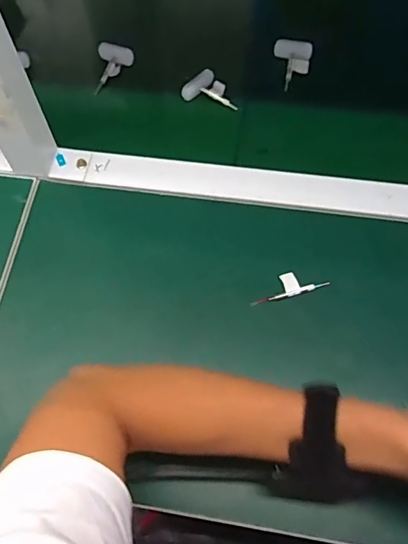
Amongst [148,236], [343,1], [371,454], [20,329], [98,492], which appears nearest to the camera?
[98,492]

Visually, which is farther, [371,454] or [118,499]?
[371,454]

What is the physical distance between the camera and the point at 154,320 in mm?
501

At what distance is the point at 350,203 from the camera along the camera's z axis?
493mm

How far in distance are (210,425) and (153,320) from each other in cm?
20.5

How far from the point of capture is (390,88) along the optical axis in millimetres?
766

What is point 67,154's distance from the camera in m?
0.503

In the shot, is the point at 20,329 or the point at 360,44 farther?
the point at 360,44

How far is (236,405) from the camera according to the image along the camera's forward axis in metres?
0.310

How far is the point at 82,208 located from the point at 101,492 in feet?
1.033

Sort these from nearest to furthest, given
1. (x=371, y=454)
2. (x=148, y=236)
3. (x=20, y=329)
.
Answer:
(x=371, y=454), (x=20, y=329), (x=148, y=236)

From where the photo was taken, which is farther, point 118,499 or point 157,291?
point 157,291

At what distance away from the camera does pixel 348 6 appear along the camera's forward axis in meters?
0.730

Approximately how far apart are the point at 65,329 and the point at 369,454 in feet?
0.984

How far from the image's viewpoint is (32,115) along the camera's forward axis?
0.453 metres

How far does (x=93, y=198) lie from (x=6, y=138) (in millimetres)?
96

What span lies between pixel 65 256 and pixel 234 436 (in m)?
0.261

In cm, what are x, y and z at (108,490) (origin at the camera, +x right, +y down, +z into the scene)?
(-4.9, 11.2, 23.7)

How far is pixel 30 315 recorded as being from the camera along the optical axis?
0.451 meters

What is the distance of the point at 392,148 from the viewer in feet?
2.619

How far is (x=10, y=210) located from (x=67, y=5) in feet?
4.480

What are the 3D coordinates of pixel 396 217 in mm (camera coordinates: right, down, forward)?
(186, -52, 484)

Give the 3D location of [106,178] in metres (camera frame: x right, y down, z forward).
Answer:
(-0.101, -0.095, 0.498)
